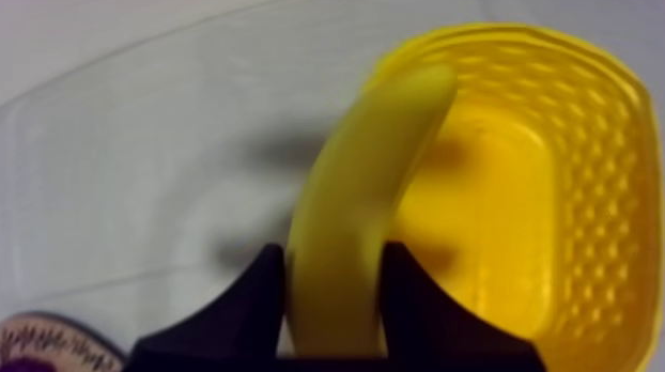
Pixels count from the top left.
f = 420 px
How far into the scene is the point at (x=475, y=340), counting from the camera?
Approximately 7.5 cm

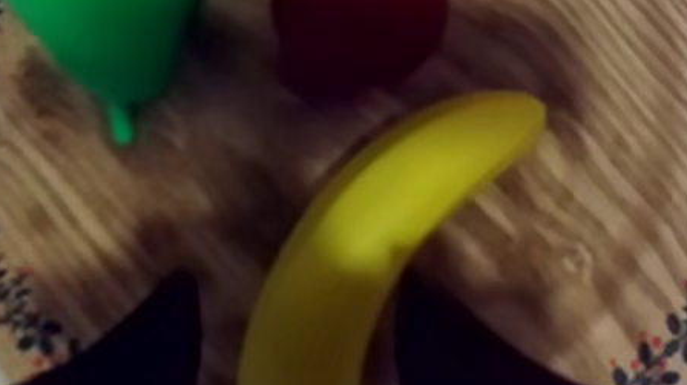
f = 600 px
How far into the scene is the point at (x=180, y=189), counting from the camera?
Approximately 18.0 cm

